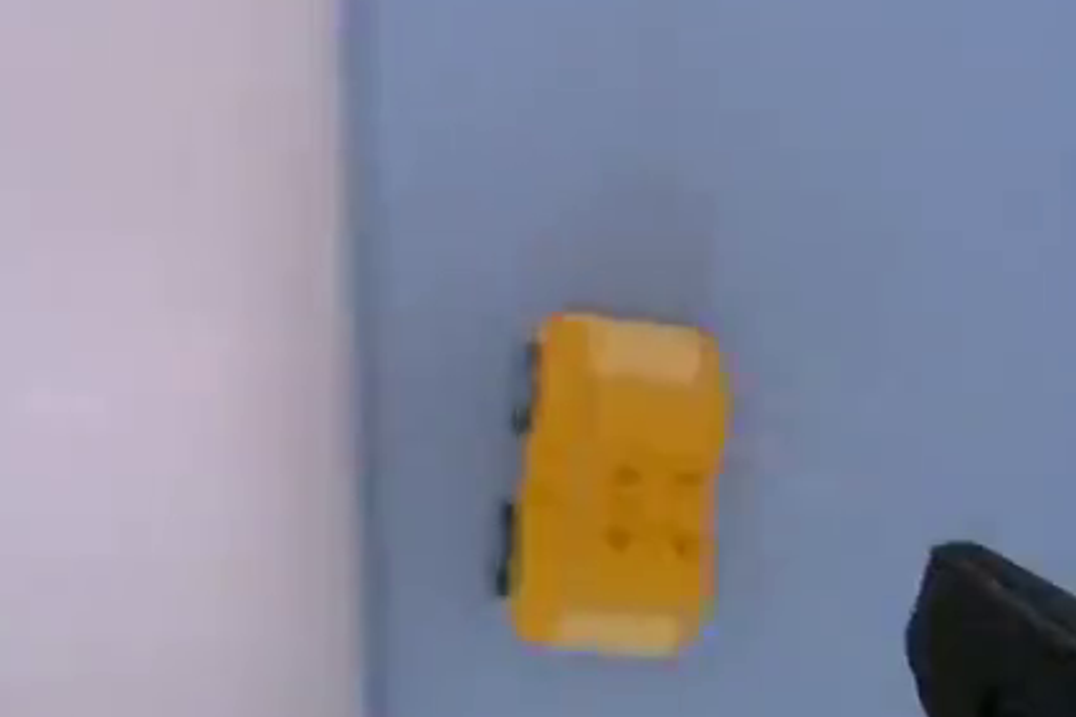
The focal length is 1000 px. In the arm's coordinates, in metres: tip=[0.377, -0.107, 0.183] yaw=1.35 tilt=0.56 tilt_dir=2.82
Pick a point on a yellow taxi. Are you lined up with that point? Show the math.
Yellow taxi: at (616, 490)
Spot straight below the gripper: (403, 427)
Offset right in the image ≈ 0.055 m
Offset up in the image ≈ -0.013 m
Image right, in the arm's axes = (cos(yaw), sin(yaw)) = (cos(1.35), sin(1.35)) = (0.219, 0.976)
Image up, in the arm's axes = (-sin(yaw), cos(yaw)) = (-0.976, 0.219)
Move = offset right × image right + offset up × image up = 0.055 × (0.219, 0.976) + (-0.013) × (-0.976, 0.219) = (0.025, 0.051) m
Goal = tip + move = (0.377, -0.107) + (0.025, 0.051) = (0.402, -0.056) m
Distance to move = √(0.025² + 0.051²) = 0.057 m
Lined up (within 0.02 m)? 0.057 ≥ 0.02, so no
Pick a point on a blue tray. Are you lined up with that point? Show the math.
Blue tray: at (889, 79)
Spot straight below the gripper: (403, 427)
Offset right in the image ≈ 0.166 m
Offset up in the image ≈ 0.115 m
Image right, in the arm's axes = (cos(yaw), sin(yaw)) = (cos(1.35), sin(1.35)) = (0.219, 0.976)
Image up, in the arm's axes = (-sin(yaw), cos(yaw)) = (-0.976, 0.219)
Move = offset right × image right + offset up × image up = 0.166 × (0.219, 0.976) + 0.115 × (-0.976, 0.219) = (-0.076, 0.187) m
Goal = tip + move = (0.377, -0.107) + (-0.076, 0.187) = (0.301, 0.080) m
Distance to move = √((-0.076)² + 0.187²) = 0.202 m
Lined up (within 0.02 m)? 0.202 ≥ 0.02, so no
